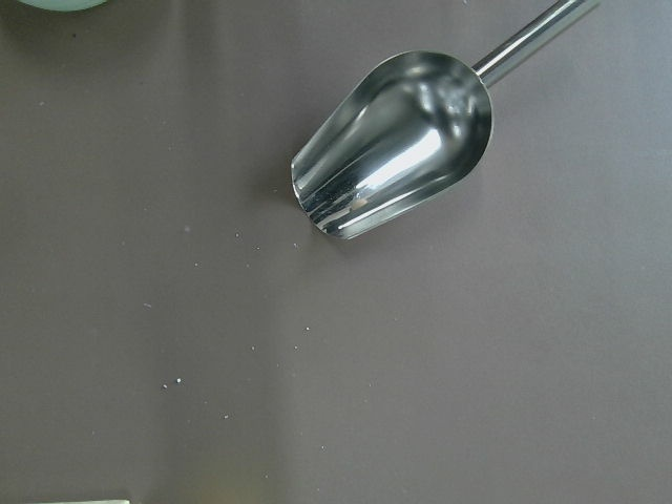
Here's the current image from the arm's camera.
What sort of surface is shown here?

It is a smooth, flat, dark grey-brown surface with a few pale specks on it.

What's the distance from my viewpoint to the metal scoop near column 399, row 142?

336 millimeters.

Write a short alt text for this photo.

A shiny metal scoop lies on a dark surface scattered with a few small crumbs.

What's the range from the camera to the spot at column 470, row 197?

359 millimeters.

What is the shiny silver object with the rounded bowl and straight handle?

A metal scoop

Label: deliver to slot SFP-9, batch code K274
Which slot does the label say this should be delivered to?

Slot SFP-9

